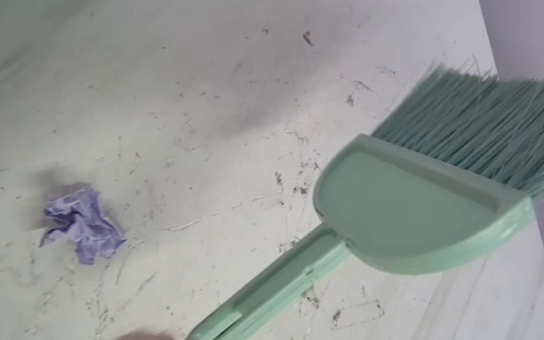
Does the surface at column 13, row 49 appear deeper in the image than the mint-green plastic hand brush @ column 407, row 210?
yes
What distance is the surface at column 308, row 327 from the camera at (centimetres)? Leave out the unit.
27.8
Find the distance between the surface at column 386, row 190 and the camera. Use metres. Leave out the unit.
0.165
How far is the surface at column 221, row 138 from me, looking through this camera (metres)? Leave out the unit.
0.268
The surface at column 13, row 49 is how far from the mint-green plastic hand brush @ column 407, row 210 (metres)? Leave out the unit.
0.197
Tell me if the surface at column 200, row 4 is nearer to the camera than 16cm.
no
